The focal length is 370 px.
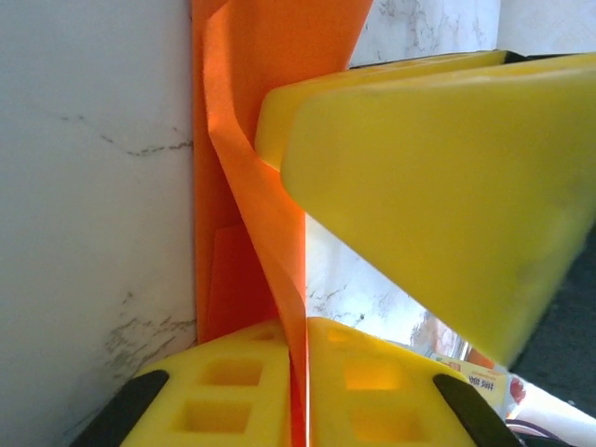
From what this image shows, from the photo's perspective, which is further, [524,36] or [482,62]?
[524,36]

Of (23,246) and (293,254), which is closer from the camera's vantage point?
(23,246)

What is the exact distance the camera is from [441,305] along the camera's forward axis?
0.045 meters

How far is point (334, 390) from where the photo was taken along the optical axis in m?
0.058

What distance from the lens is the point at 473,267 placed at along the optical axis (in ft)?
0.139

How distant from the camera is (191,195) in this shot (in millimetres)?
73

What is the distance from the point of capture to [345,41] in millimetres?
101

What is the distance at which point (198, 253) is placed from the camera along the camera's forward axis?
0.249ft

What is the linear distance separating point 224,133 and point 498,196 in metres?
0.054

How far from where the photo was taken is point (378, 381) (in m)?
0.071

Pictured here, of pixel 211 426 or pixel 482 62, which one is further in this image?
pixel 482 62

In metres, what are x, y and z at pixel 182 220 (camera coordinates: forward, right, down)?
(0.072, -0.023, 0.000)

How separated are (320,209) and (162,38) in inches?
1.64

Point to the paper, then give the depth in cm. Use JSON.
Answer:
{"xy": [251, 186], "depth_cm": 8.2}

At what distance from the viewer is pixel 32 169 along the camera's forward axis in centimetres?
4.9

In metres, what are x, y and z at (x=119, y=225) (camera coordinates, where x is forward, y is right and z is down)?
(0.061, -0.030, 0.001)

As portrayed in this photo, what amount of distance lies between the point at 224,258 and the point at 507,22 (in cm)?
58.7
